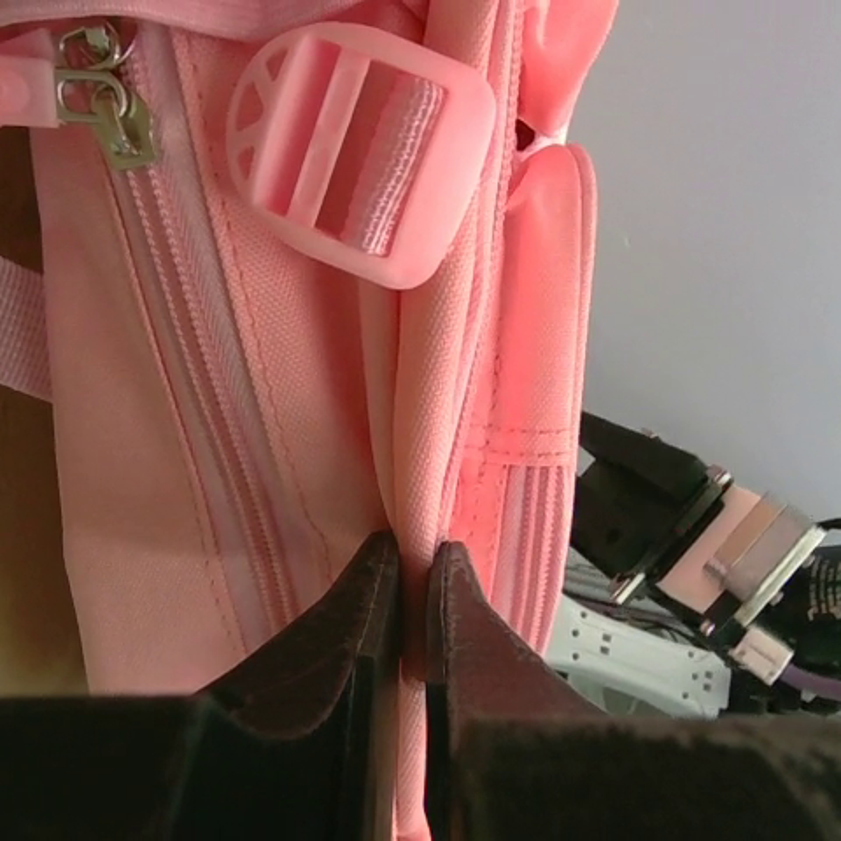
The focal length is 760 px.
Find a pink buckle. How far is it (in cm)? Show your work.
Position in the image: (374, 219)
Opposite edges: (233, 94), (471, 196)
Size in the image = √((471 - 233)² + (196 - 94)²) = 259 px
Physical size ≈ 4.0 cm
Depth = focal length × physical size / size in the image = 760 × 4.0 / 259 = 11.7 cm
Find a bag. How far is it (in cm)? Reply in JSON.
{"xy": [296, 328], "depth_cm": 12.8}
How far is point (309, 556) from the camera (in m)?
0.14
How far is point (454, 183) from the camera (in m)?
0.12
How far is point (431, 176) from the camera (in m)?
0.12
